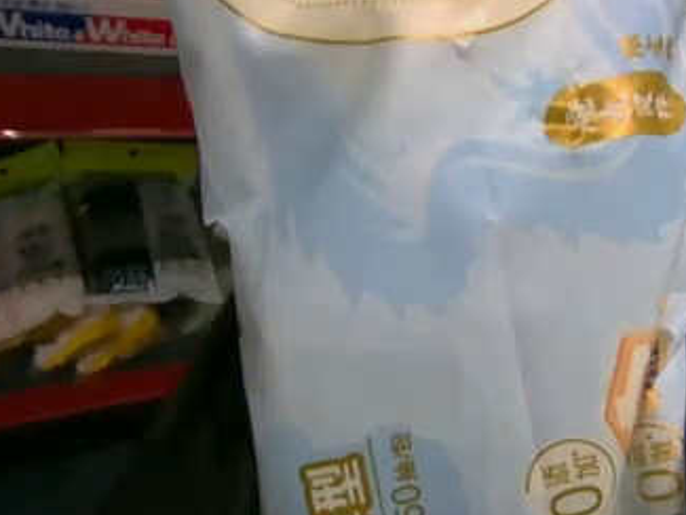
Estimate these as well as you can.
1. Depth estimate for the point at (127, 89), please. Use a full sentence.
Seen from the camera, the point at (127, 89) lies at a depth of 49.0 centimeters.
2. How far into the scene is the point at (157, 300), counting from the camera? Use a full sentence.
Relative to the camera, the point at (157, 300) sits at a depth of 76.7 centimeters.
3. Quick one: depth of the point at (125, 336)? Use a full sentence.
The estimated depth of the point at (125, 336) from the camera is 77.7 centimeters.
